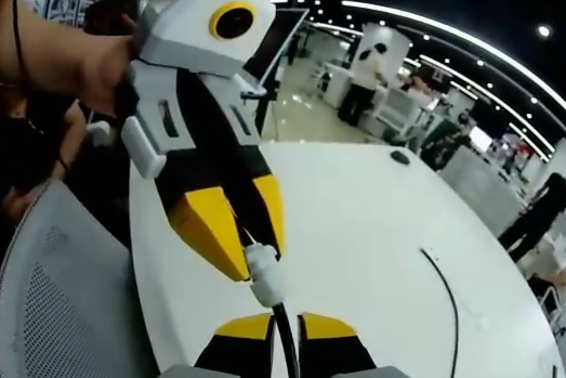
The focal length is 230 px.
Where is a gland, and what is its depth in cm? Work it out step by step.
Location: (262, 271)
Edges: (251, 277), (281, 271)
Size in pixels = √((281 - 251)² + (277 - 271)²) = 31 px
True size ≈ 1.5 cm
Distance from the camera = focal length · true size / size in pixels = 230 · 1.5 / 31 = 11.1 cm
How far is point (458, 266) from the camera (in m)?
0.458
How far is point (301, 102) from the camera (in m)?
3.693
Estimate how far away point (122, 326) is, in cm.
20.4
